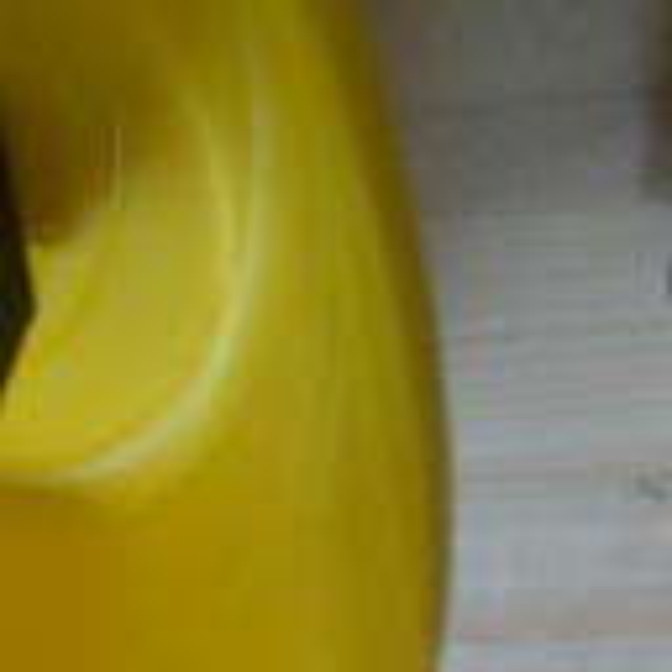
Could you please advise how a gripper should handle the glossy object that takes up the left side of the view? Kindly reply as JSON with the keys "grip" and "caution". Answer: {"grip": "Close gently and evenly on opposite sides of the object, or on an edge if one is within reach", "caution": "The smooth, shiny surface may be slippery, so lift slowly and check that the hold is secure"}
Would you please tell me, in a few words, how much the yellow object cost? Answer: Sorry, the photo can't show that.
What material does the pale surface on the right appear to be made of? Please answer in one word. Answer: Wood
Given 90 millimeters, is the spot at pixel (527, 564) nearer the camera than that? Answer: no
